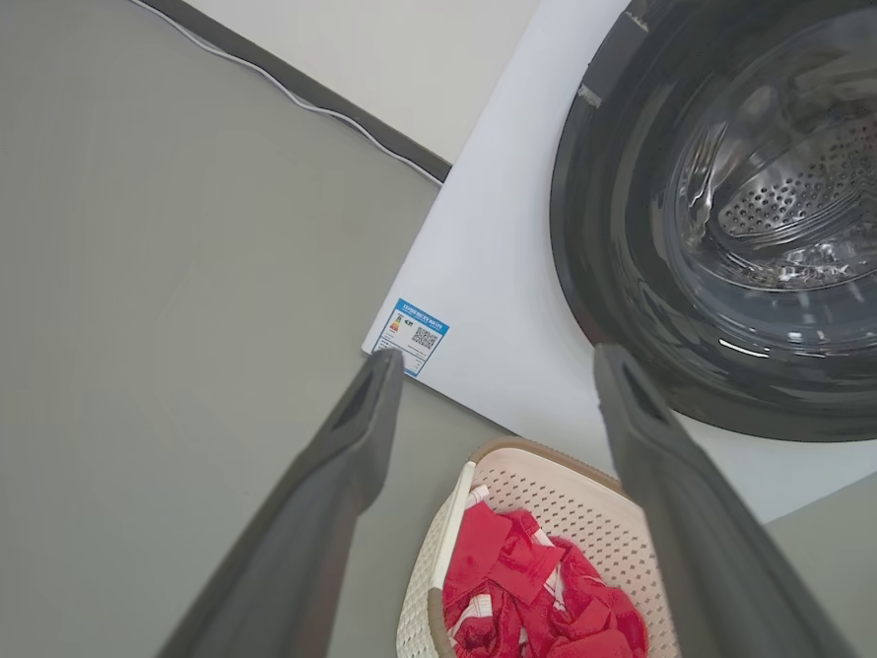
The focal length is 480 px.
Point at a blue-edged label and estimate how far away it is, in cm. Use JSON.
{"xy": [413, 331], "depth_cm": 63.1}
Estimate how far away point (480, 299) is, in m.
0.57
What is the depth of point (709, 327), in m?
0.50
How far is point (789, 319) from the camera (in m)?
0.51
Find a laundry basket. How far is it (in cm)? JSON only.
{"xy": [535, 479], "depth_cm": 57.0}
